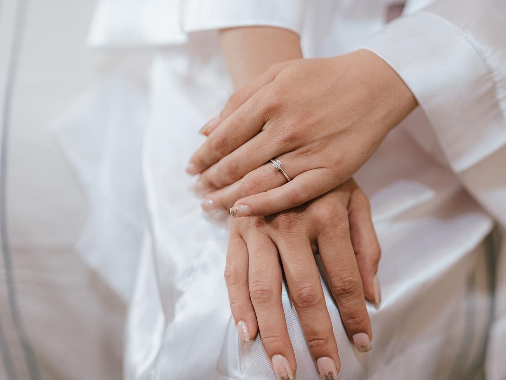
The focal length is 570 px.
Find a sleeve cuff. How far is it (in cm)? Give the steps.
Pixel: (447, 85)
Opposite edges: (402, 17), (492, 152)
Size in the image = sqrt((492 - 402)^2 + (152 - 17)^2) = 162 px
True size: about 9.5 cm
Distance from the camera = focal length * true size / size in the image = 570 * 9.5 / 162 = 33.4 cm
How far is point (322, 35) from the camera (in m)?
0.42
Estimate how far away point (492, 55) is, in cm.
33.1
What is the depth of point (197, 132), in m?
0.38
